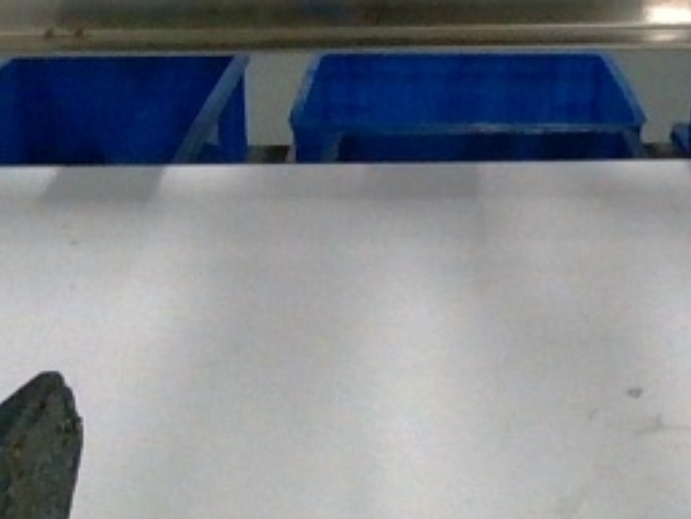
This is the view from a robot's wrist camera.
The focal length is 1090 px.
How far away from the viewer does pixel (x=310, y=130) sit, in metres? The range from the camera to pixel (x=310, y=130) is 1.274 metres.
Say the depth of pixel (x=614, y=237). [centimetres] The depth of pixel (x=614, y=237) is 50.1 centimetres.
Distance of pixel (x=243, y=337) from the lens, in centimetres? Pixel (x=243, y=337) sits 45.7 centimetres from the camera.
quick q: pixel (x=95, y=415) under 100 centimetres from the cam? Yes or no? Yes.
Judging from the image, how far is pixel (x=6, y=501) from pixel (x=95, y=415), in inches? The 3D distance between pixel (x=6, y=501) and pixel (x=95, y=415) comes to 13.5 inches.
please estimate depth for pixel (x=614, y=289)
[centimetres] The distance from the camera to pixel (x=614, y=289) is 46.8 centimetres.
